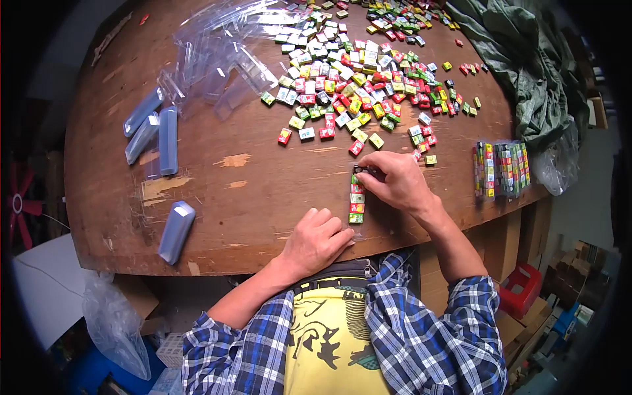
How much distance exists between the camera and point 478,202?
38.0 cm

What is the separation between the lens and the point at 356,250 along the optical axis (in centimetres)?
37.3

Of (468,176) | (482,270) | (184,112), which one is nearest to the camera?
(482,270)

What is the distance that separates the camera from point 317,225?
31.5cm

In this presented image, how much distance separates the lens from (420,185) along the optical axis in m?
0.275

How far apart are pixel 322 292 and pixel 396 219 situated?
190 millimetres

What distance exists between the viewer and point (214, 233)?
35.3 cm

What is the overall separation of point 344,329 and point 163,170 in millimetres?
428

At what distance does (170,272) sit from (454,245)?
0.572 metres

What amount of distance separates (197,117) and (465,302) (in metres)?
0.574

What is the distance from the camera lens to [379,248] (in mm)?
376

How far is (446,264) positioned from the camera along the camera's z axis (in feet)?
0.946

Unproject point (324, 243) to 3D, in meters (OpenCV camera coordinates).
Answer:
(0.011, 0.065, 0.300)

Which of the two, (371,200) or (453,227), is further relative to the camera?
(371,200)

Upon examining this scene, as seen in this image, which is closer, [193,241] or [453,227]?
[453,227]

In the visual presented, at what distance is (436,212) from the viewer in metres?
0.278

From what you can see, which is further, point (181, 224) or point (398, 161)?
point (181, 224)

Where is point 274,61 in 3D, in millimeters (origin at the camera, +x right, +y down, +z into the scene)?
(-83, -267, 319)

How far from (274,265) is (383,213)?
215 mm

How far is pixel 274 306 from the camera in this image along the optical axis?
0.245 metres

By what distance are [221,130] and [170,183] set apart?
15.5 cm

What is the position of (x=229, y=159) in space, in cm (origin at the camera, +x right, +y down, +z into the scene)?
(-15.9, -7.3, 33.9)

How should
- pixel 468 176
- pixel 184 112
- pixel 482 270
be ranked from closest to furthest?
1. pixel 482 270
2. pixel 184 112
3. pixel 468 176
